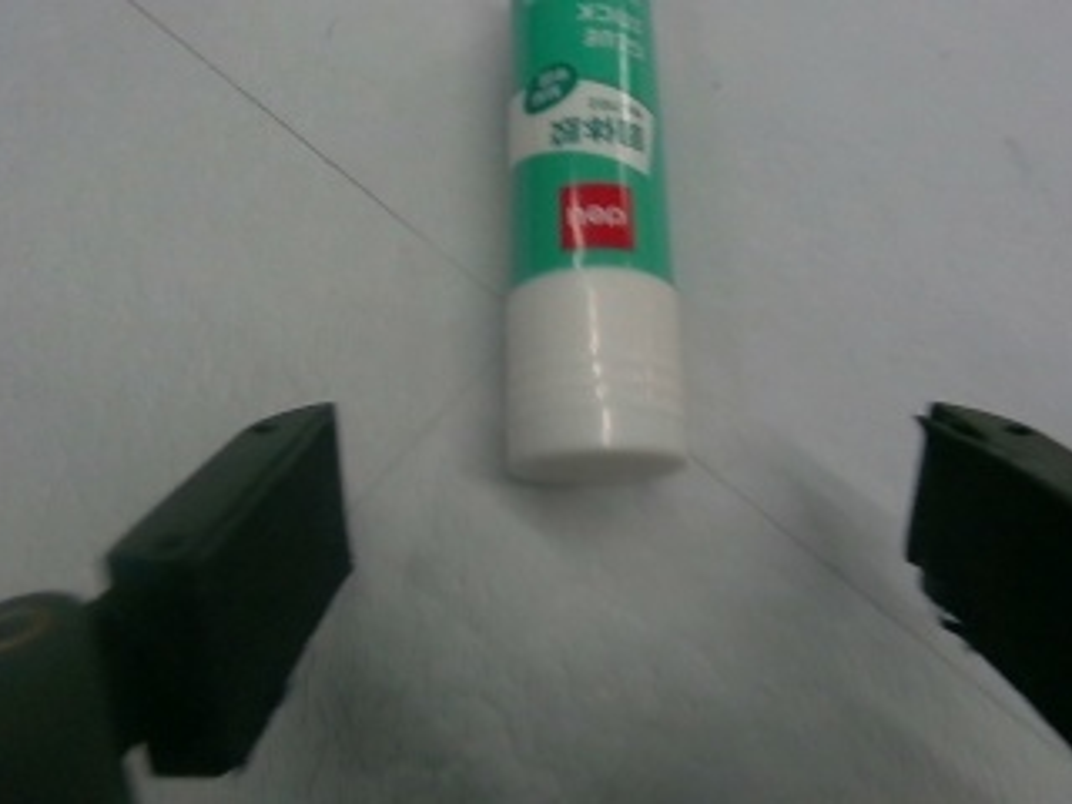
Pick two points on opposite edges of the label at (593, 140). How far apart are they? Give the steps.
Physical size ~ 2.3 cm
Edge pixels: (510, 143), (661, 138)
Apparent size = sqrt((661 - 510)**2 + (143 - 138)**2) = 151 px
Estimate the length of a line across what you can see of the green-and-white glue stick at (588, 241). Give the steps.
Physical size ~ 2.2 cm
Edge pixels: (517, 241), (668, 241)
Apparent size = 668 - 517 = 151 px
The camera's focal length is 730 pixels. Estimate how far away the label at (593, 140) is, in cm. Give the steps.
Distance = focal length * physical size / apparent size = 730 * 2.3 / 151 = 11.1 cm
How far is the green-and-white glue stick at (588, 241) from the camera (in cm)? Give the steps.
Distance = focal length * physical size / apparent size = 730 * 2.2 / 151 = 10.6 cm
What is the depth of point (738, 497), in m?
0.12
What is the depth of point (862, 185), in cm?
13.4
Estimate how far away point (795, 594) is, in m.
0.11
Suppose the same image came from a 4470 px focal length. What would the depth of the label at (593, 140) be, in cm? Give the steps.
Distance = focal length * physical size / apparent size = 4470 * 2.3 / 151 = 68.1 cm
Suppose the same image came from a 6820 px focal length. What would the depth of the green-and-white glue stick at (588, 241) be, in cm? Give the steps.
Distance = focal length * physical size / apparent size = 6820 * 2.2 / 151 = 99.4 cm
